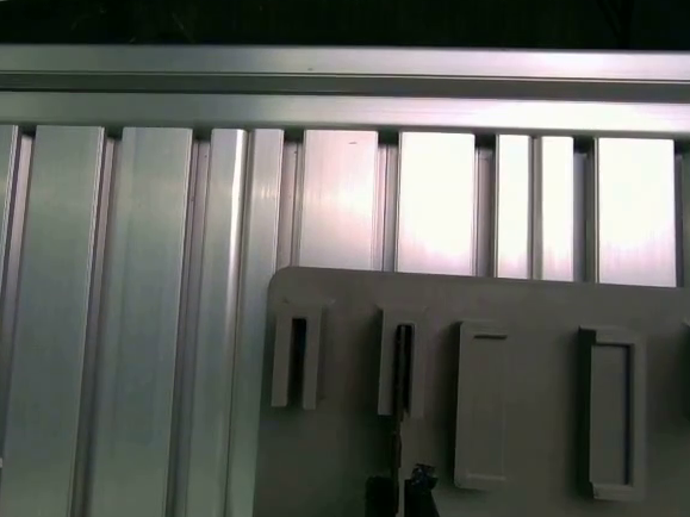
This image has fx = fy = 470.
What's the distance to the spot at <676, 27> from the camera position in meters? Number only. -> 0.977
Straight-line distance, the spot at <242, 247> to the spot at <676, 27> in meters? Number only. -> 1.167
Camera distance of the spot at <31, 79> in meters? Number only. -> 0.190
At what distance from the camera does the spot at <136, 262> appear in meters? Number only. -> 0.188
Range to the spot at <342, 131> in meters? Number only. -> 0.191
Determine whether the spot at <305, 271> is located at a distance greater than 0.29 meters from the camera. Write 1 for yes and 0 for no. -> 0
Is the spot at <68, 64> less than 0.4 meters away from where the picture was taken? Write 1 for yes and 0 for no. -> 1
